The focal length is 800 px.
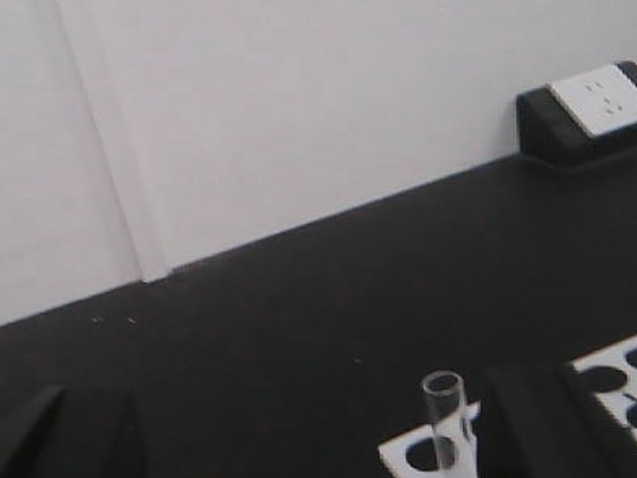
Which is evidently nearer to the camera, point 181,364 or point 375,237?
point 181,364

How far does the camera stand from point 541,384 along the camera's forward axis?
0.108 m

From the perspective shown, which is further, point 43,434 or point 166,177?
point 166,177

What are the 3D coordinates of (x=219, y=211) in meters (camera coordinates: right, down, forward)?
(-0.101, -0.028, 0.815)

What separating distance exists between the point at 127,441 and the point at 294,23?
2.337 ft

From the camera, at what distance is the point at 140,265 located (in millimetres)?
797

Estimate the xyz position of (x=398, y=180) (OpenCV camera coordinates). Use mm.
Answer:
(88, -65, 883)

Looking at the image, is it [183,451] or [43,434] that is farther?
[183,451]

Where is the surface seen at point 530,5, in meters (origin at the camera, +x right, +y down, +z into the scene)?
(0.229, -0.252, 0.871)

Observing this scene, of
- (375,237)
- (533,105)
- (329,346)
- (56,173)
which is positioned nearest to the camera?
(329,346)

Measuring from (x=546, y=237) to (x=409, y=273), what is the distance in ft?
0.421

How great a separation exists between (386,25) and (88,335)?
42.2cm

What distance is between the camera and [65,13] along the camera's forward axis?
2.288ft

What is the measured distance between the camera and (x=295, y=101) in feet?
2.647

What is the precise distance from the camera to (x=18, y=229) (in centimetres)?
74.3

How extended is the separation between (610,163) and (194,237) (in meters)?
0.439

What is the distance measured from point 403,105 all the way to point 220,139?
0.203 m

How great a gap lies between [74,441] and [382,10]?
759mm

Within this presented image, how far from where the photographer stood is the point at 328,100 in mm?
820

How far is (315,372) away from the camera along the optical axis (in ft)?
1.962

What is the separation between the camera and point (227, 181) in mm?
807

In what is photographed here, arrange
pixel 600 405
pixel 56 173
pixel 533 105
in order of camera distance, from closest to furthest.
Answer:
pixel 600 405 < pixel 56 173 < pixel 533 105

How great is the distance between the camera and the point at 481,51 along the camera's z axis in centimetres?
86.8
